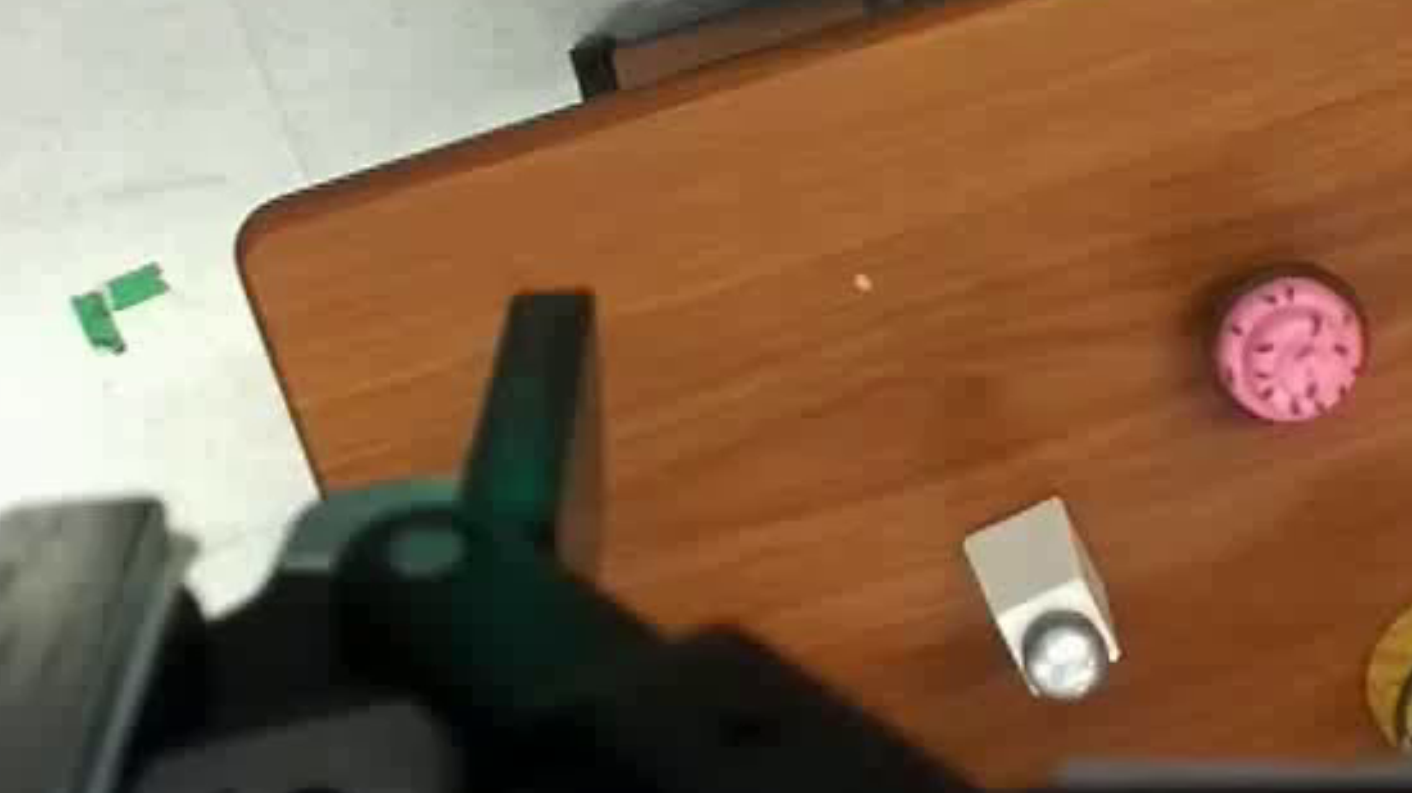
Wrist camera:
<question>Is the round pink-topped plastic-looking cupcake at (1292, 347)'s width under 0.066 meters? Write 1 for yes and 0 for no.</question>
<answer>1</answer>
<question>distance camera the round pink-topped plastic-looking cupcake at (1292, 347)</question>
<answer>Approx. 593 millimeters.</answer>
